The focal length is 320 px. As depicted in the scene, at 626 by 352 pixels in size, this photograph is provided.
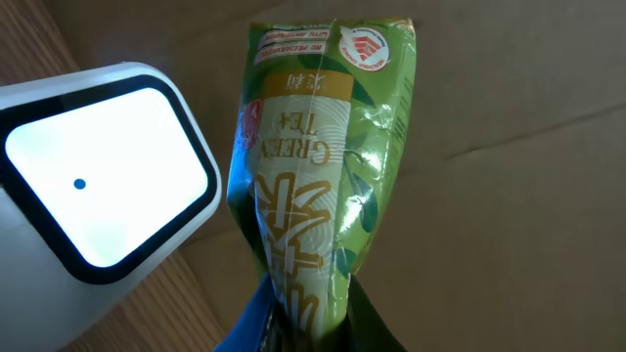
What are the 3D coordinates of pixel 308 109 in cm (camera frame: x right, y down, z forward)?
(0.0, -1.8, 8.8)

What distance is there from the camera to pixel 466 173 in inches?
9.87

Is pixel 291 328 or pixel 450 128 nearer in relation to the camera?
pixel 291 328

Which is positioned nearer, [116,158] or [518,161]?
[116,158]

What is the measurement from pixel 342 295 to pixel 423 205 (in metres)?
0.21

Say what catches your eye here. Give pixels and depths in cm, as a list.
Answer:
- green tea pouch (313, 186): 8.0 cm
- white scanner (98, 176): 12.5 cm

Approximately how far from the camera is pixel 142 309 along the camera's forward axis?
0.682 ft

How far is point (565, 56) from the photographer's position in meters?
0.22

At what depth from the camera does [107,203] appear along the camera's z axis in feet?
0.41

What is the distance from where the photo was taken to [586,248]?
25.8 centimetres

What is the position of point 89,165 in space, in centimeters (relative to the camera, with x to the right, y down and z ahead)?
(-8.6, -0.3, 12.3)

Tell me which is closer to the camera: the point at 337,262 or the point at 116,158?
the point at 337,262

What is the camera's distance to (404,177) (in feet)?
0.84

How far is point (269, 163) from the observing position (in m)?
0.08

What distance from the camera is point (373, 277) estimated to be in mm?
287

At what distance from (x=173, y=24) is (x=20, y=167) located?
0.17m

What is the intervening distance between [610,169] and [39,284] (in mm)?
347

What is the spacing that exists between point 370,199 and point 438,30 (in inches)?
7.37
